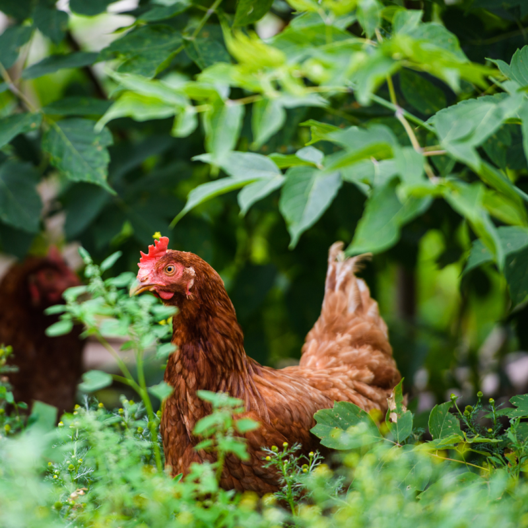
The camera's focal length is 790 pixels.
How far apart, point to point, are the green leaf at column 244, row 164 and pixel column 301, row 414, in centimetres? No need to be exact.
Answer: around 36 centimetres
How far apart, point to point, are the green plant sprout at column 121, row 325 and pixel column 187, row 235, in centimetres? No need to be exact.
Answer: around 57 centimetres
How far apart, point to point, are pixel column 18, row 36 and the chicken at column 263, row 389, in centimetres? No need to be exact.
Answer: around 59 centimetres
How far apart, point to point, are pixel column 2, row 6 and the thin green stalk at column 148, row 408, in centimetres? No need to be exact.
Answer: around 66 centimetres
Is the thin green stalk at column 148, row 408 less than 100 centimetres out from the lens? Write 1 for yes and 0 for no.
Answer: 1
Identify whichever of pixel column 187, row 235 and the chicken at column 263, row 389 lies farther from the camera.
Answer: pixel column 187, row 235
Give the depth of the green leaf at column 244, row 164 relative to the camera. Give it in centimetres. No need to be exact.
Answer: around 69 centimetres
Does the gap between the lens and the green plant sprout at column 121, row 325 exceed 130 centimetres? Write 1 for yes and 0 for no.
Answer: 0
